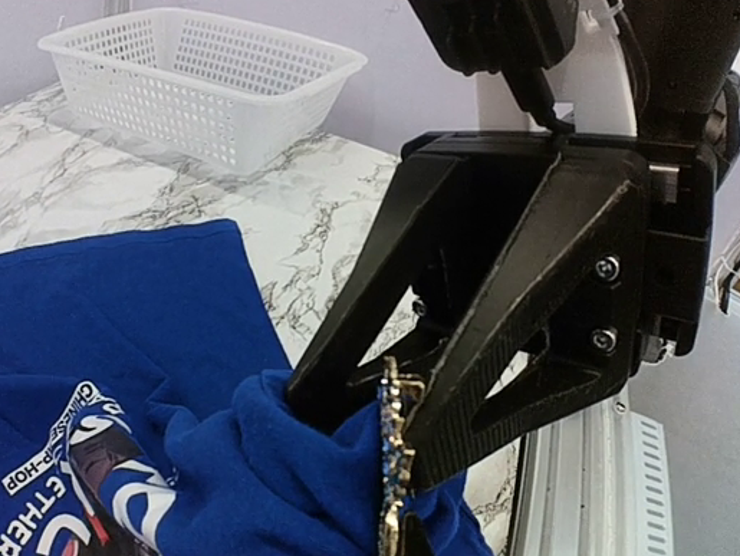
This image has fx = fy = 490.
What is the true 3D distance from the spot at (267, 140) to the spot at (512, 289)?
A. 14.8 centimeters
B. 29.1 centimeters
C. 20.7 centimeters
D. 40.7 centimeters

D. 40.7 centimeters

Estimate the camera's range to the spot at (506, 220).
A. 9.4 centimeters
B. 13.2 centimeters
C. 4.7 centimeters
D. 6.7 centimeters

B. 13.2 centimeters

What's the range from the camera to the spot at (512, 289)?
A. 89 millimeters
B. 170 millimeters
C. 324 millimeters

A. 89 millimeters

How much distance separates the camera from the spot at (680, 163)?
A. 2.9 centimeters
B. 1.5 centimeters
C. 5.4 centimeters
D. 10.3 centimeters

D. 10.3 centimeters

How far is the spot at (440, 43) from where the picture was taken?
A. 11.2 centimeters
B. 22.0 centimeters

A. 11.2 centimeters

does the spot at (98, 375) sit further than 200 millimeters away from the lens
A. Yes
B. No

A. Yes

